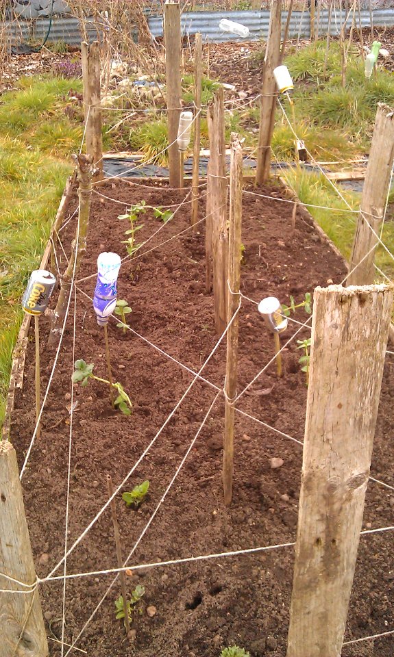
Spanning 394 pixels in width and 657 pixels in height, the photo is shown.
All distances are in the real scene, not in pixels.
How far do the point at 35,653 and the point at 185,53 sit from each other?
297 inches

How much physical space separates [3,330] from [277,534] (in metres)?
1.89

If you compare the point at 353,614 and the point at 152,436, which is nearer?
the point at 353,614

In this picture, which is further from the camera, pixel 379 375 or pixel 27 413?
pixel 27 413

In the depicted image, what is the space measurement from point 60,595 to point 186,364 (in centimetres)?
122

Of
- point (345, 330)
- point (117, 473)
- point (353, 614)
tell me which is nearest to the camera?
point (345, 330)

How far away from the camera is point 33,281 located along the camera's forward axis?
2.23 meters

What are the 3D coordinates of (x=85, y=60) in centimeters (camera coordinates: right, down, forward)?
(-65, -157, 384)

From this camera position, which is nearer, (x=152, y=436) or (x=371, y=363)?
(x=371, y=363)

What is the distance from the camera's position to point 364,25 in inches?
352

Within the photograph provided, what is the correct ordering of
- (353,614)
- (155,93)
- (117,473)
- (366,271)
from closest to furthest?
(353,614)
(117,473)
(366,271)
(155,93)

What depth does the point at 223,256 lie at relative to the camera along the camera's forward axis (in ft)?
9.34

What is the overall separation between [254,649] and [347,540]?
64 cm

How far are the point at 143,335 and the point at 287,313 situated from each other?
705 mm

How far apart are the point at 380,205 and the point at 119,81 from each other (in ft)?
17.2

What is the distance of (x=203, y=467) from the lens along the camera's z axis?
2.43m

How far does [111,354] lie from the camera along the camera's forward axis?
299 centimetres

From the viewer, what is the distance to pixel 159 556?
6.90 feet

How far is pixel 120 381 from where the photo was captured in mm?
2863

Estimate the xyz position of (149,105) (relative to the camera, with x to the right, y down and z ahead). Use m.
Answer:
(-0.48, -2.24, 6.59)

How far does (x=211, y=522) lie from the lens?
222 cm

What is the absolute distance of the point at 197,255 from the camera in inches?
150

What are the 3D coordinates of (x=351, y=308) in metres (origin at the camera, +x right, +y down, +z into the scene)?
(0.28, -0.04, 1.18)
